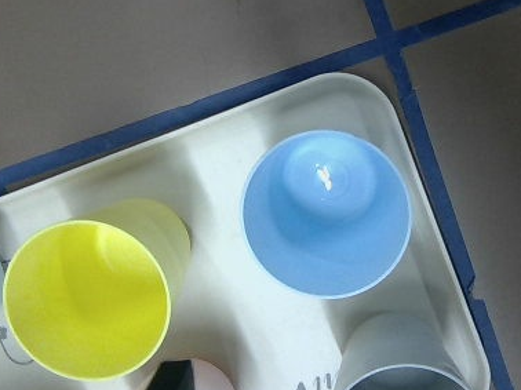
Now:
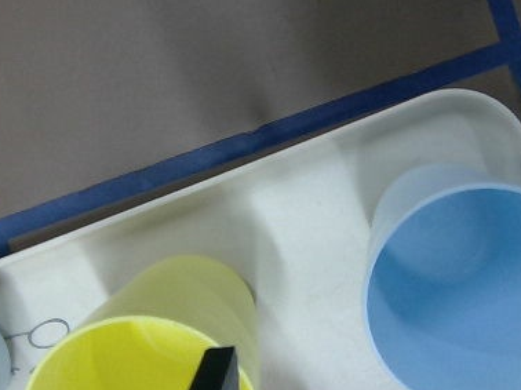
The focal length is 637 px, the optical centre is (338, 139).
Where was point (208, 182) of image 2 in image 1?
[155, 143]
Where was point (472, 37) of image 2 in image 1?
[355, 35]
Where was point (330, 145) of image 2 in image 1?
[245, 115]
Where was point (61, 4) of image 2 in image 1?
[46, 8]
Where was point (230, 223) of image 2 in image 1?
[172, 175]
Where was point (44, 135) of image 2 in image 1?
[33, 106]
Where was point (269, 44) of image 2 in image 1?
[201, 39]
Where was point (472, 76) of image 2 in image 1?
[356, 64]
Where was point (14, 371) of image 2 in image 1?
hidden
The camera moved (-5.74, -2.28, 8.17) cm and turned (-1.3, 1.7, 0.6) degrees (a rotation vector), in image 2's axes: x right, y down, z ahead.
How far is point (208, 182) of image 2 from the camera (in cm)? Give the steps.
Match in image 1: (155, 143)
Lens distortion: small
With the camera's turn undone = (155, 143) rotated by (1.3, -1.7, -0.6) degrees = (134, 131)
Parallax in x = 134 − 208 = -74 px
Pixels from centre = 134 − 338 = -204 px
Depth = (focal length × move right − pixels from centre × move ahead) / parallax = (637 × (-5.74) − (-204) × 8.17) / (-74) = (-3656.38 − (-1666.68)) / (-74) = -1989.7 / (-74) = 26.9 cm
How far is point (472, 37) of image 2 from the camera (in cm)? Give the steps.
Match in image 1: (355, 35)
Lens distortion: small
With the camera's turn undone = (355, 35) rotated by (1.3, -1.7, -0.6) degrees = (335, 20)
Parallax in x = 335 − 472 = -137 px
Pixels from centre = 335 − 338 = -3 px
Depth = (focal length × move right − pixels from centre × move ahead) / parallax = (637 × (-5.74) − (-3) × 8.17) / (-137) = (-3656.38 − (-24.51)) / (-137) = -3631.87 / (-137) = 26.5 cm
